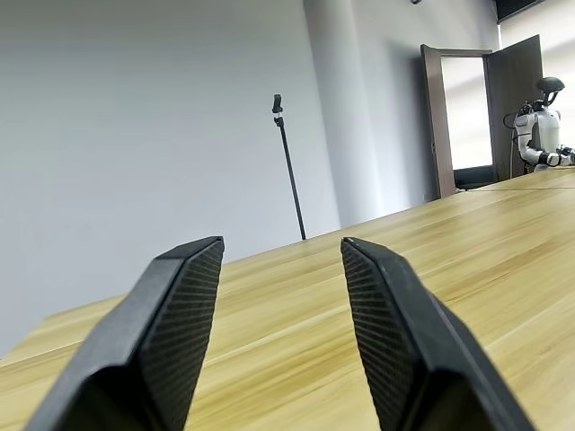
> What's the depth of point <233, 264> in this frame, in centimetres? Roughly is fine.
About 92cm
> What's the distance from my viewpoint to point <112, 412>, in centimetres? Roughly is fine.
About 5cm
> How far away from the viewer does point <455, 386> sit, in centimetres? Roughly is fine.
About 5cm
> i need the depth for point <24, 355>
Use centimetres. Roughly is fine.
About 58cm
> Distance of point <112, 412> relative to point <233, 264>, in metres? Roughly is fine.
About 0.90m
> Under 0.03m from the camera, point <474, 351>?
Nope
